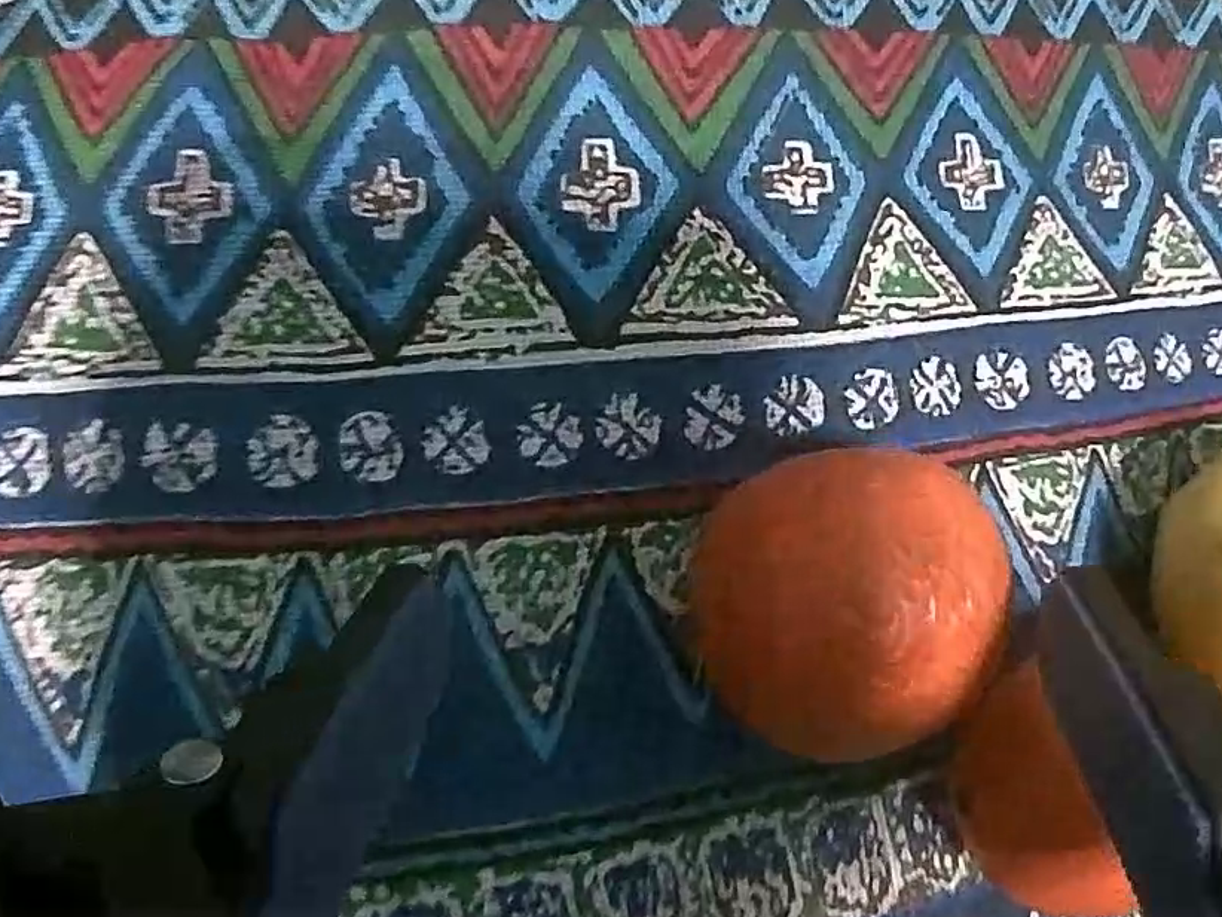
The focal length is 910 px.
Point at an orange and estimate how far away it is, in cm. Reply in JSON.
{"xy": [848, 592], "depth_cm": 11.0}
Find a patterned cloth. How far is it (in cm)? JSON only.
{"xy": [228, 244], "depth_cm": 13.0}
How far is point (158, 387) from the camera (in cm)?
12.0
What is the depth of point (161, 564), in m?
0.113
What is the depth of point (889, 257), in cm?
16.8
